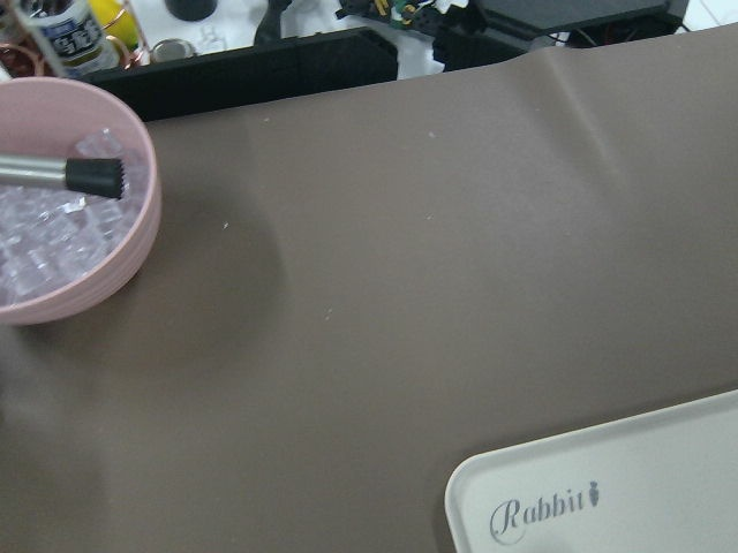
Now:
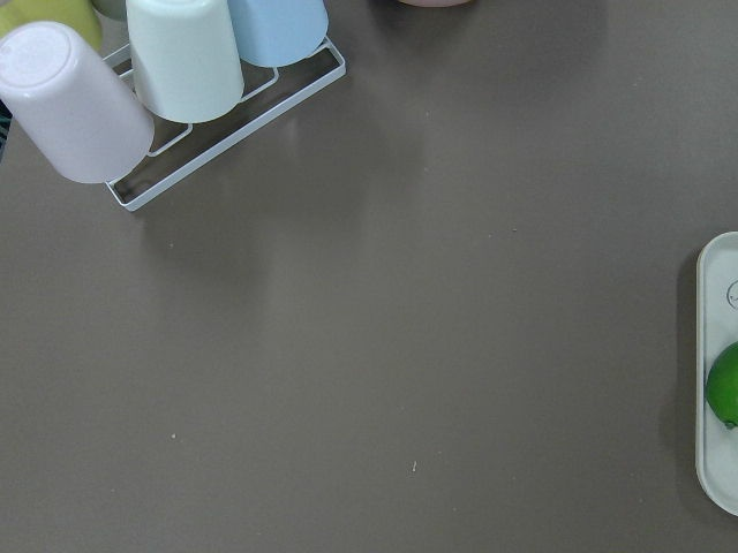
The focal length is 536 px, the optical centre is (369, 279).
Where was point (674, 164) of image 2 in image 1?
[391, 391]
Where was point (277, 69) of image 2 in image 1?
out of view
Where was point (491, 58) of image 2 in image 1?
[165, 336]
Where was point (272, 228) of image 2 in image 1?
out of view
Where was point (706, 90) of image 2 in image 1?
[402, 296]
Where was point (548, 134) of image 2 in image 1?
[246, 405]
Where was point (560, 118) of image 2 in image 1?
[256, 380]
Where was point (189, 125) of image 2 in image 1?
out of view
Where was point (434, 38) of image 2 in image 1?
[95, 334]
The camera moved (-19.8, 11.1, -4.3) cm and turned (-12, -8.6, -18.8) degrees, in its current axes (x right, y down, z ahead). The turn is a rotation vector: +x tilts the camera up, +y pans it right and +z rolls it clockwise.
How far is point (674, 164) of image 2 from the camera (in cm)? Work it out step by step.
In image 1: (391, 391)
Lens distortion: small
Corrected for the turn = (391, 391) rotated by (12, 8.6, 18.8) degrees = (451, 294)
Parallax in x = 451 − 674 = -223 px
Pixels from centre = 451 − 369 = 82 px
Depth = (focal length × move right − pixels from centre × move ahead) / parallax = (536 × (-19.8) − 82 × (-4.3)) / (-223) = (-10612.8 − (-352.6)) / (-223) = -10260.2 / (-223) = 46.0 cm
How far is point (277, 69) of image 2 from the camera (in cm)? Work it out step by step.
In image 1: out of view, so can't triangulate
Depth by eye ≈ 47.4 cm
